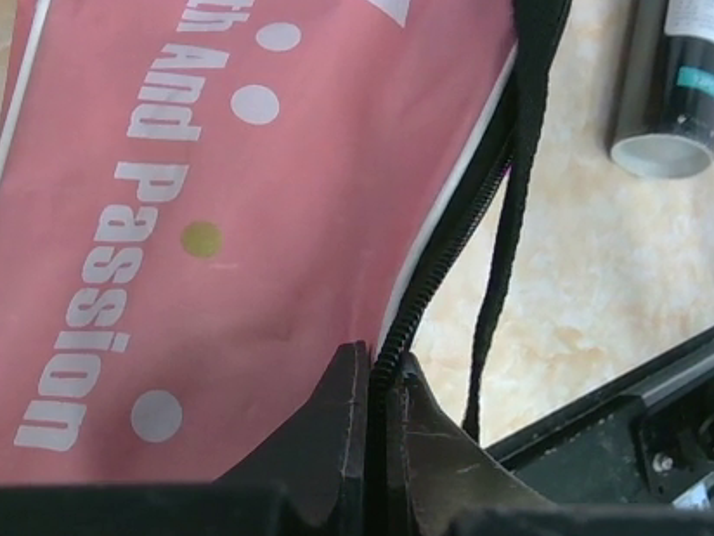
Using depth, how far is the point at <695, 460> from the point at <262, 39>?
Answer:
About 45.1 cm
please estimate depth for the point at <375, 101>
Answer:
About 20.0 cm
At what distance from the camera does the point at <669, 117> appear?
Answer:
About 43.5 cm
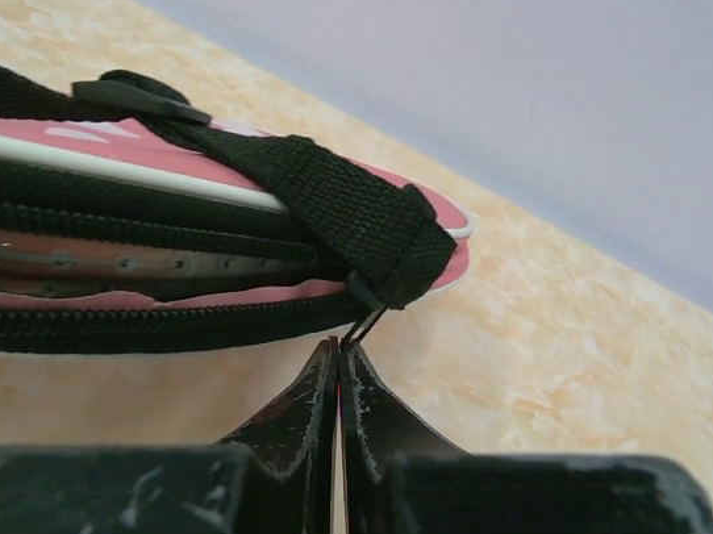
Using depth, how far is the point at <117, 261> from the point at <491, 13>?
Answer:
About 32.6 cm
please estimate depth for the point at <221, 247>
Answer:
About 9.7 cm
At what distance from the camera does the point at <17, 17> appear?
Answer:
About 33.8 cm
